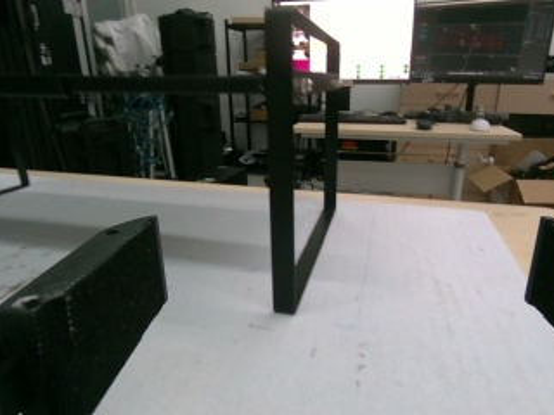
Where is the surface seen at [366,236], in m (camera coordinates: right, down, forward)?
(0.087, 0.028, 0.359)

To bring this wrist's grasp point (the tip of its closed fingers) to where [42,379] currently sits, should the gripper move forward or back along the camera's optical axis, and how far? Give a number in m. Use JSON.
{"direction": "back", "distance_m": 0.055}

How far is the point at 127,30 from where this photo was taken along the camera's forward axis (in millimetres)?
2618

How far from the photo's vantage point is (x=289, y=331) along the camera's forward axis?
0.229 m

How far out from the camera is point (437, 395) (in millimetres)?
177

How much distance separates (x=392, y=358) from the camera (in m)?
0.202

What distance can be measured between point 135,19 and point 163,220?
2.709m

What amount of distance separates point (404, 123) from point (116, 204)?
1.212m

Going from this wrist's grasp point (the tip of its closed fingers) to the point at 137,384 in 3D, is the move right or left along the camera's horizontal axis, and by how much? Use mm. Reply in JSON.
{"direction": "left", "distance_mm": 88}

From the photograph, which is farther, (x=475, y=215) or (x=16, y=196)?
(x=16, y=196)

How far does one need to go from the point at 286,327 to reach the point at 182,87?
15.6 cm

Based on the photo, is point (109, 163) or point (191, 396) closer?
point (191, 396)

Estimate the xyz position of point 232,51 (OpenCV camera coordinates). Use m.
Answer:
(-0.371, -1.341, 3.251)

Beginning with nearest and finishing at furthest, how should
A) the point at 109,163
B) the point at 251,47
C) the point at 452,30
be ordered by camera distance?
the point at 452,30, the point at 109,163, the point at 251,47

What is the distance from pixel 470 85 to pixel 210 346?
1763 millimetres

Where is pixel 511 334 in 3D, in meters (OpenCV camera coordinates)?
(0.141, 0.077, 0.214)

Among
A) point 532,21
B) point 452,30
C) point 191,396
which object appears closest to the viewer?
point 191,396

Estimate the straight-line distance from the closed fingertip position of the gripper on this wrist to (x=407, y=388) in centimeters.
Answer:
12.0

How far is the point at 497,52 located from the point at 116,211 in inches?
60.61

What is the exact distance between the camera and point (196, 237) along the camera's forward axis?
36.8 centimetres

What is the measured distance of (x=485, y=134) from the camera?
1.196 metres

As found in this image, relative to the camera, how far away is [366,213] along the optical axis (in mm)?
417

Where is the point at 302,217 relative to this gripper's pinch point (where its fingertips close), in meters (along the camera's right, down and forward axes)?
(0.009, 0.004, 0.299)

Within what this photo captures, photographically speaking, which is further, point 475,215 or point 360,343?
point 475,215

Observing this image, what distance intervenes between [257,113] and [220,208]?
279.3cm

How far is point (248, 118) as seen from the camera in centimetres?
320.7

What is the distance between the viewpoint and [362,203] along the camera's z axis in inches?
17.76
